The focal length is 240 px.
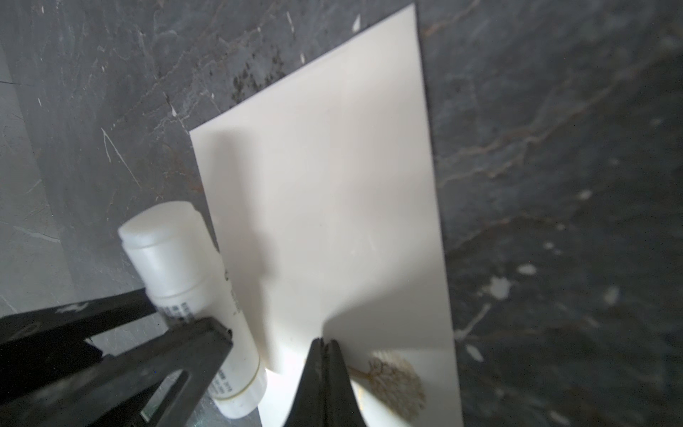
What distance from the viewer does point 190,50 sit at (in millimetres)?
109

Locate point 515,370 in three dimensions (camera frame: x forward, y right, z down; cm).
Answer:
(6.2, 4.9, 3.8)

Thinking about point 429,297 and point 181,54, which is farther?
point 181,54

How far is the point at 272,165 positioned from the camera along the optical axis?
0.09 meters

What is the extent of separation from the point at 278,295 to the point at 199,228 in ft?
0.15

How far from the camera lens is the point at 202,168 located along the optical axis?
122 millimetres

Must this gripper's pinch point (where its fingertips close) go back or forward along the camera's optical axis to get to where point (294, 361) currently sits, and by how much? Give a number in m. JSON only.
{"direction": "forward", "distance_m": 0.017}

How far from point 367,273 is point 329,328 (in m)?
0.03

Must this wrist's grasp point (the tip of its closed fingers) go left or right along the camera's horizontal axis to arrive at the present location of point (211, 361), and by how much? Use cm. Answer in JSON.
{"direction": "left", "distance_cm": 4.0}

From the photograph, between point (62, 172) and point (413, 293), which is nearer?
point (413, 293)

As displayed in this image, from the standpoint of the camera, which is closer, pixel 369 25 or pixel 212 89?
pixel 369 25

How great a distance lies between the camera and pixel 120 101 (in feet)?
0.53

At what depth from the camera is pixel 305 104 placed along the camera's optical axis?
0.263ft

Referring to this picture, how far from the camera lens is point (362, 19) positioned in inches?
2.57

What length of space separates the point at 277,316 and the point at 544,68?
0.384 feet

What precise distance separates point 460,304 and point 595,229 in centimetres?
3.2

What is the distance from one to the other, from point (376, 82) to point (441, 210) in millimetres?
38

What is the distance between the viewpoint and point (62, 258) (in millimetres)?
479

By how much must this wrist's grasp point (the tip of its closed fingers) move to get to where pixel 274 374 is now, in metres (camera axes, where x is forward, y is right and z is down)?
(0.030, -0.026, 0.027)

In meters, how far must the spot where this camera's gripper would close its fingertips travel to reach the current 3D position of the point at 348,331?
0.01

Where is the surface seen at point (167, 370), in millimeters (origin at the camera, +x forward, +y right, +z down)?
(76, -51, 47)

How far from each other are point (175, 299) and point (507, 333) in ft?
0.32

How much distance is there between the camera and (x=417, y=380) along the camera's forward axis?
0.08 m

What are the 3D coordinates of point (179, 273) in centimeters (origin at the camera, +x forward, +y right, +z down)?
(7.6, -4.7, 1.8)

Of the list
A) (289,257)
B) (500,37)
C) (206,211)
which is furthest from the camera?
(206,211)

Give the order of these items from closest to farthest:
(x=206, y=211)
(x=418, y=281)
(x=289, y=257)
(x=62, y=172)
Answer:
1. (x=418, y=281)
2. (x=289, y=257)
3. (x=206, y=211)
4. (x=62, y=172)

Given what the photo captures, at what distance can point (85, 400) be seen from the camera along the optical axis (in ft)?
0.21
